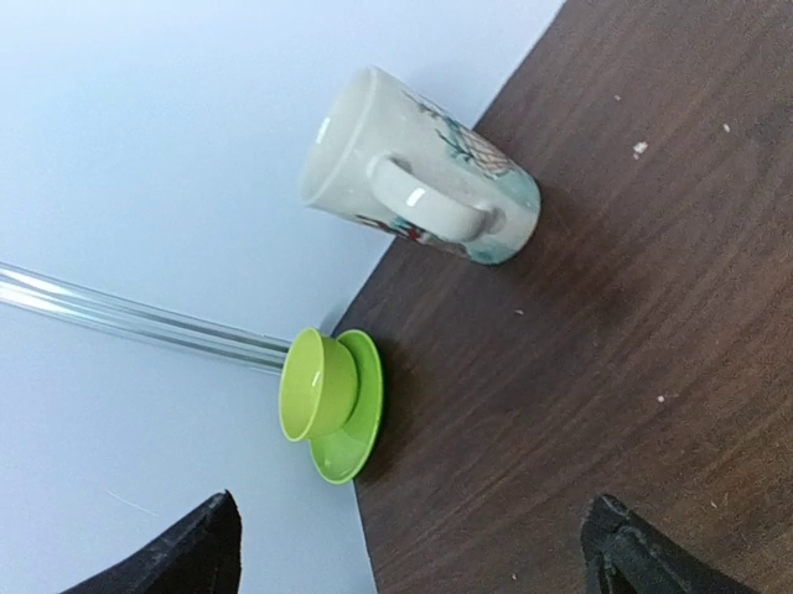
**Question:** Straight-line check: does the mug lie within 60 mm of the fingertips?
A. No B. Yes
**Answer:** A

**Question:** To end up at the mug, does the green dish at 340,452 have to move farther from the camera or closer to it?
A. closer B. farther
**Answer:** A

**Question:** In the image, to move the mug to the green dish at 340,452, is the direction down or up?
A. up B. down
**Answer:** B

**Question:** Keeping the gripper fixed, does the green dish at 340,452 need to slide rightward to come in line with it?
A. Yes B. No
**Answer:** A

